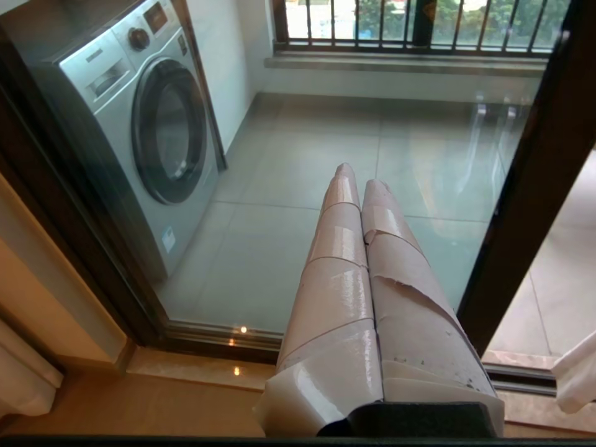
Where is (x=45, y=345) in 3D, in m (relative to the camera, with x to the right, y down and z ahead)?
(-0.697, 0.338, 1.132)

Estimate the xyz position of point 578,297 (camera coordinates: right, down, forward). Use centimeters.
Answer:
(99.3, 26.3, 133.4)

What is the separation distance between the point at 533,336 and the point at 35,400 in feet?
5.060

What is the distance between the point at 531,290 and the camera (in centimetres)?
137.3

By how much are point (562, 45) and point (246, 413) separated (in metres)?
1.114

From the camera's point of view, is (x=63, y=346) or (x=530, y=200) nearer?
(x=530, y=200)

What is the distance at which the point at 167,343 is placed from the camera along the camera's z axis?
1243 millimetres

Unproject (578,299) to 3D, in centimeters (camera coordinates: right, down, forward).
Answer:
(99.3, 26.9, 133.1)

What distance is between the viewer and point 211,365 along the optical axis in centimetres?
123.8

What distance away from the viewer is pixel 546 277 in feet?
4.606

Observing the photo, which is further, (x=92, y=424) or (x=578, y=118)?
(x=92, y=424)

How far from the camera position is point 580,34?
368 mm

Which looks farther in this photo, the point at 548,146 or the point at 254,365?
the point at 254,365

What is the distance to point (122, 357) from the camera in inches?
49.29

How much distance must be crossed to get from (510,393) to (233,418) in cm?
78.3

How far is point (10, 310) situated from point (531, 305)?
1.545m

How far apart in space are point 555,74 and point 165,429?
1.212 m

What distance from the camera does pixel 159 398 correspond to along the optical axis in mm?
1186

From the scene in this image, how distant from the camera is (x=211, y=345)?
1201 millimetres

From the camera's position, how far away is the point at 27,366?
3.780ft

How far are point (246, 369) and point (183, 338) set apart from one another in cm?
21.3
